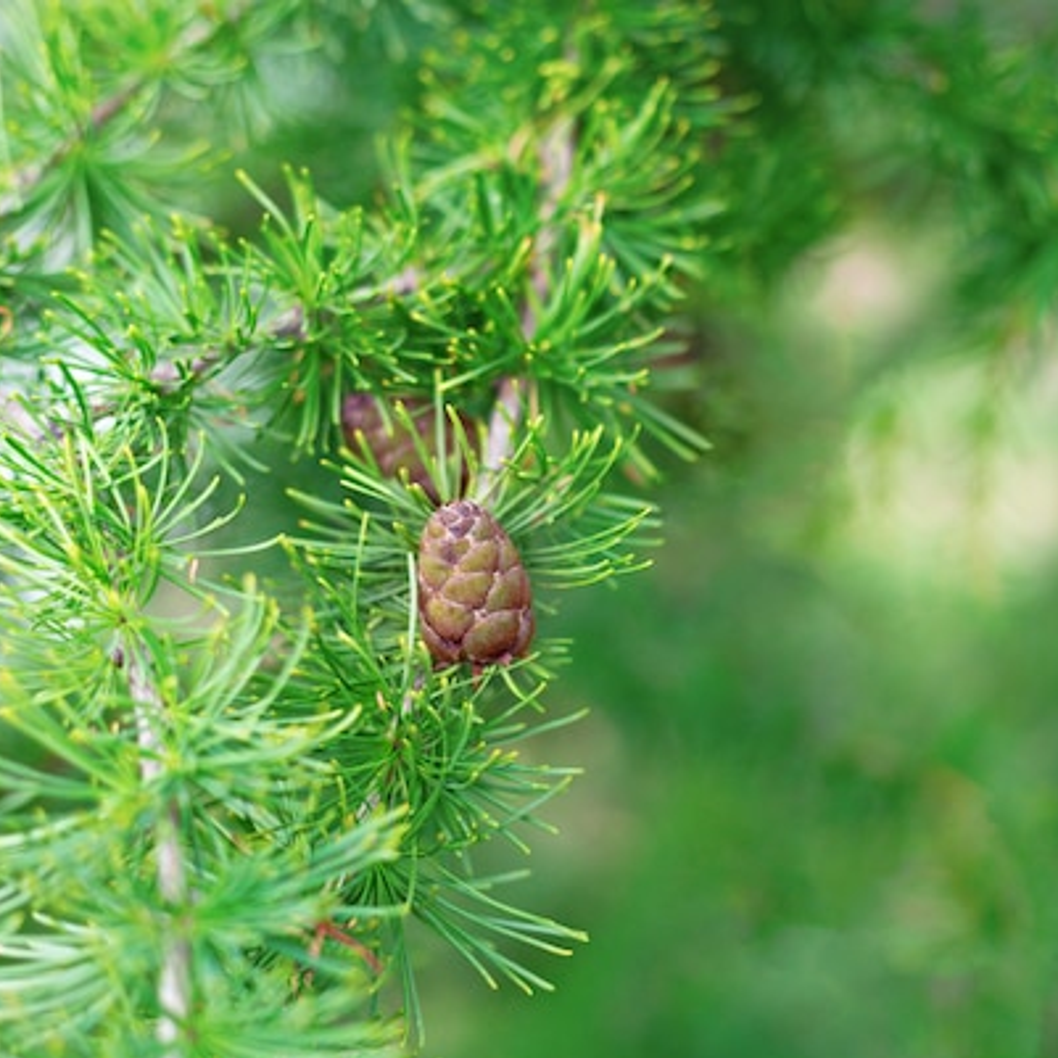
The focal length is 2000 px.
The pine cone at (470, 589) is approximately 1.6 cm in width.
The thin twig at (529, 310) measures 0.3 cm across.
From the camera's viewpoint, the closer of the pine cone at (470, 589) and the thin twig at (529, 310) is the pine cone.
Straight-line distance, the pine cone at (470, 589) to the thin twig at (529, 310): 7.0 cm.
